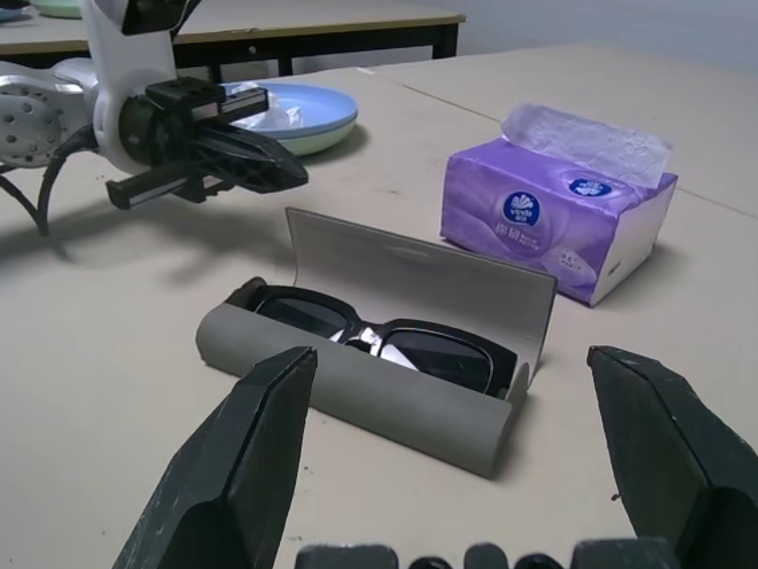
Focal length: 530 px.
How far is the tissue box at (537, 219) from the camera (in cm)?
35.1
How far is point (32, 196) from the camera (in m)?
0.424
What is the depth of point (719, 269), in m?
0.370
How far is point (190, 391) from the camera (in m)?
0.254
